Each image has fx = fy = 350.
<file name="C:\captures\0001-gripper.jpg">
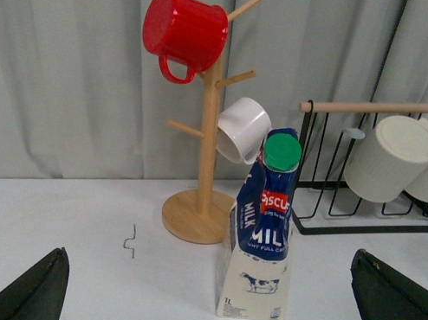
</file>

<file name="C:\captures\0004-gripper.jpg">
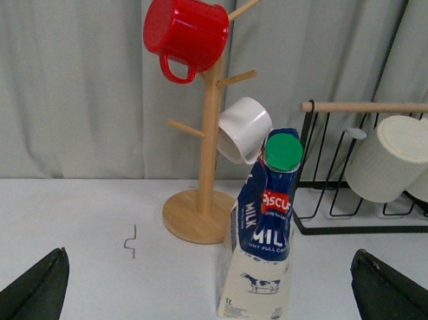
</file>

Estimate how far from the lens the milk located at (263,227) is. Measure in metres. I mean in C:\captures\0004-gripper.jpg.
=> The camera is 0.291 m from the milk located at (263,227).
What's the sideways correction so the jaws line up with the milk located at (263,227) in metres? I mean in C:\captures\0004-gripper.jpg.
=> 0.068 m to the right to line up with the milk located at (263,227).
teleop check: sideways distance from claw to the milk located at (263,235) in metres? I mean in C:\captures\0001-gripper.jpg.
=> My estimate is 0.069 m to the right.
